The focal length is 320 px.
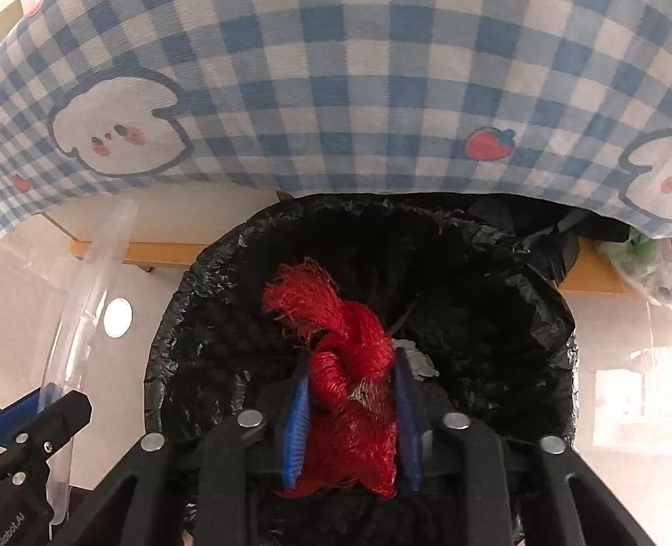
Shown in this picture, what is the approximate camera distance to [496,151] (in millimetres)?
127

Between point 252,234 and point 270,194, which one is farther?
point 270,194

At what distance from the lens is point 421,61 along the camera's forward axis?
9.4cm

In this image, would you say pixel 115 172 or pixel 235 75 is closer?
pixel 235 75

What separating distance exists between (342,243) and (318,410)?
0.161 metres

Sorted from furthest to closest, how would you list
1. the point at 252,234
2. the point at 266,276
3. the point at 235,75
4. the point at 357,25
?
the point at 266,276 → the point at 252,234 → the point at 235,75 → the point at 357,25

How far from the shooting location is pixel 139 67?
3.95 inches

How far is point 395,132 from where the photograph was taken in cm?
12.8

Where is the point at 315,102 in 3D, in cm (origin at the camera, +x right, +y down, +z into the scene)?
(-0.9, -6.9, 11.8)

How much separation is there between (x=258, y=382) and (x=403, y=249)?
18.3 centimetres

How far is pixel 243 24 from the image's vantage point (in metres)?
0.086

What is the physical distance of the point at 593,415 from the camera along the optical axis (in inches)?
13.39

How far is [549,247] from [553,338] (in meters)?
0.129

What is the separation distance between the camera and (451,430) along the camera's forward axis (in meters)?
0.068

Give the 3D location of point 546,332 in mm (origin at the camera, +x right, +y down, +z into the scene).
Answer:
(128, 36, 165)

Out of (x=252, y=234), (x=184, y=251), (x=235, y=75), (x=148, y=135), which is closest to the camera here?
(x=235, y=75)

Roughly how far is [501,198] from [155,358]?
0.300 meters

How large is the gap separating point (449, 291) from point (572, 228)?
14.9 centimetres

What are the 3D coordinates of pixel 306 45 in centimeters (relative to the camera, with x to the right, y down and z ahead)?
(-1.2, -8.0, 9.4)

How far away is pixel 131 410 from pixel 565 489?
60.2cm

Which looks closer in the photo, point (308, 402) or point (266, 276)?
point (308, 402)

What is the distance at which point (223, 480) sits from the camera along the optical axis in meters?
0.053

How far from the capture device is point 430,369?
0.349m
